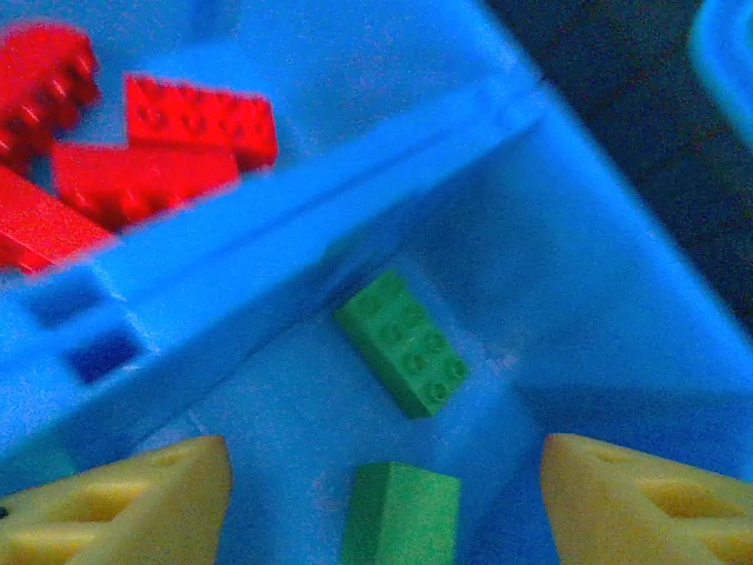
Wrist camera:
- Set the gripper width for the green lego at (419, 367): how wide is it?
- Maybe 34mm.
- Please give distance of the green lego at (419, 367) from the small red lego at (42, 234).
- It comes to 150mm.
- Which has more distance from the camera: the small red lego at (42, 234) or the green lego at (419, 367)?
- It would be the green lego.
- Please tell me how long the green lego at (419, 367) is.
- It measures roughly 62mm.
